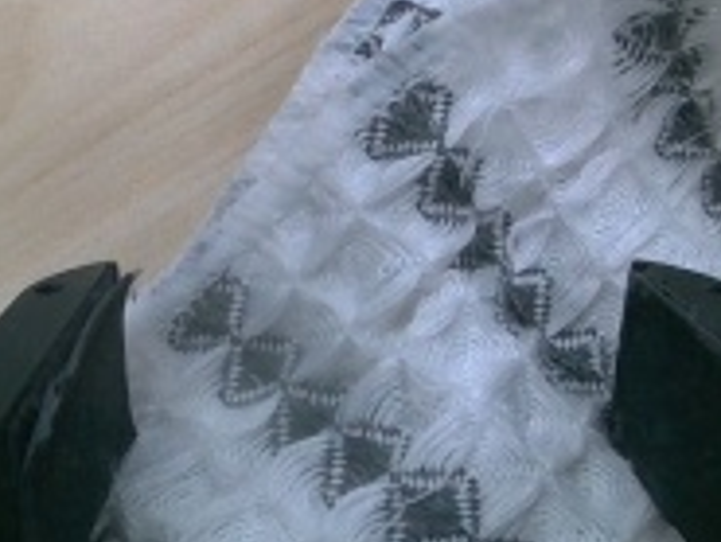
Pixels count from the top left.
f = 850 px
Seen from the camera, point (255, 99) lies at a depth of 5.9 in.
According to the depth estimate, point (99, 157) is 5.6 in from the camera.
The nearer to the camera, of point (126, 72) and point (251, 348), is point (251, 348).
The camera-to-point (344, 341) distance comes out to 3.7 in.
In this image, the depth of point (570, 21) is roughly 4.1 in.
